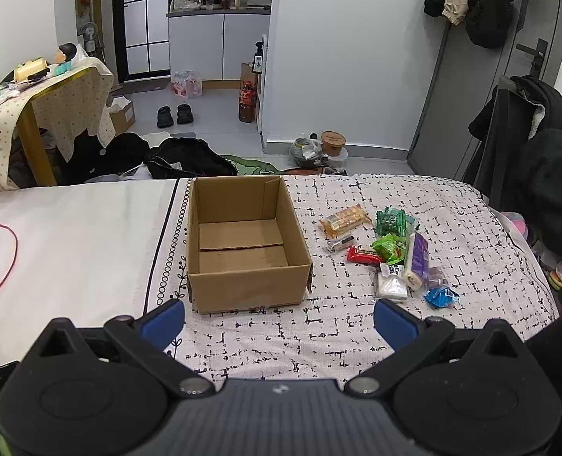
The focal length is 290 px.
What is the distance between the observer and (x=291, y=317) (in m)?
0.400

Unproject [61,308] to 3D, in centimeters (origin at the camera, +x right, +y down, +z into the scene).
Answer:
(-35.5, 13.0, 35.5)

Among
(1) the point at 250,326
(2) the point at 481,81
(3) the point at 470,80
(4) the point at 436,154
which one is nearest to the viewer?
(1) the point at 250,326

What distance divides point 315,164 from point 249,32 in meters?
1.523

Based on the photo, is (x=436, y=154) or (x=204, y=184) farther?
(x=436, y=154)

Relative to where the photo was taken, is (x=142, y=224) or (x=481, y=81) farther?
(x=481, y=81)

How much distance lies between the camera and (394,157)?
66.69 inches

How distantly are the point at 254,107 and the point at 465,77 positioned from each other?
129.4 centimetres

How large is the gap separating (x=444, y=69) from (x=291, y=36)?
33.45 inches

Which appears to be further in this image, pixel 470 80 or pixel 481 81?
pixel 470 80

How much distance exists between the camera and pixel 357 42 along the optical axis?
1.204 metres

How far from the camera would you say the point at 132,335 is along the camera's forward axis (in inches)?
3.02

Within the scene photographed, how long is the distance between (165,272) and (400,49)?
5.004 feet

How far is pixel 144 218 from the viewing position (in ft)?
1.707

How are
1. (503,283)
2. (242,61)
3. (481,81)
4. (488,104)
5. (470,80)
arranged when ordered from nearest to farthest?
(503,283)
(488,104)
(481,81)
(470,80)
(242,61)

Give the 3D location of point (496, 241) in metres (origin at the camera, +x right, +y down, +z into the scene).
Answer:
(0.481, 0.027, 0.513)

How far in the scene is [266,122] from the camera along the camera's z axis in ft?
5.019

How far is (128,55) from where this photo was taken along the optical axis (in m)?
2.371

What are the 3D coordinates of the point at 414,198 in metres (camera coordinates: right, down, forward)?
(0.304, -0.069, 0.611)

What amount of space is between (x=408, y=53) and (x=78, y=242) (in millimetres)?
1642

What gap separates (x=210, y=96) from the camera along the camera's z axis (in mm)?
2208

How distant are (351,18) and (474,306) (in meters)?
1.348

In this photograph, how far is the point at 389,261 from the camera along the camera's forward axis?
0.449 metres
